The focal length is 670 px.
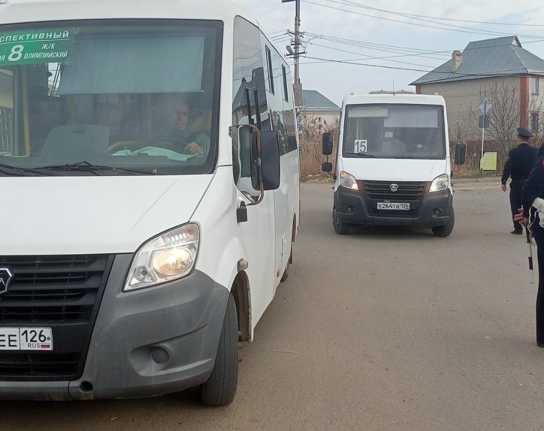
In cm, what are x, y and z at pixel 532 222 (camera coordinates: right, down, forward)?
(211, 6, 544)

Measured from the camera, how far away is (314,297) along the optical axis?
7.41 meters

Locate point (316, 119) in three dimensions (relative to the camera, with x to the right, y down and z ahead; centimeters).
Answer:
(219, -471, 3276)

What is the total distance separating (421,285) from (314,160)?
2101 centimetres

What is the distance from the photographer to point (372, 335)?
19.5ft

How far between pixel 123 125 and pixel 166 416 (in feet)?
5.94

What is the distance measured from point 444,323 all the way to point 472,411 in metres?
2.16

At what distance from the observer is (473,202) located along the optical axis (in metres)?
18.3

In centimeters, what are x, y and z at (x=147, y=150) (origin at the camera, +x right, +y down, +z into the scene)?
(-76, -40, 408)

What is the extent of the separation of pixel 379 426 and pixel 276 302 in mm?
3276

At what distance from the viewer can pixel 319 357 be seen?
534 cm

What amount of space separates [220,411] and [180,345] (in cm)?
93

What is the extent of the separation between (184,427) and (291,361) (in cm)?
143

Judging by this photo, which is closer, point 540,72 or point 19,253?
point 19,253

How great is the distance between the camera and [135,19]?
4.45 m

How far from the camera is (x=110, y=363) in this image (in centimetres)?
336

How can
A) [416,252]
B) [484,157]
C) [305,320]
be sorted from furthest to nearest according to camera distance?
[484,157]
[416,252]
[305,320]

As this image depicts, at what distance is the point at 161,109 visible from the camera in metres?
4.20

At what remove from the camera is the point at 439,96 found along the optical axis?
41.6 ft

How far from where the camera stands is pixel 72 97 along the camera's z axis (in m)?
4.27

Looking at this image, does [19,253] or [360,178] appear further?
[360,178]

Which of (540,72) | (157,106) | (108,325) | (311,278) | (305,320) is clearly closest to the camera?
(108,325)

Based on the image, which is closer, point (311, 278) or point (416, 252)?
point (311, 278)
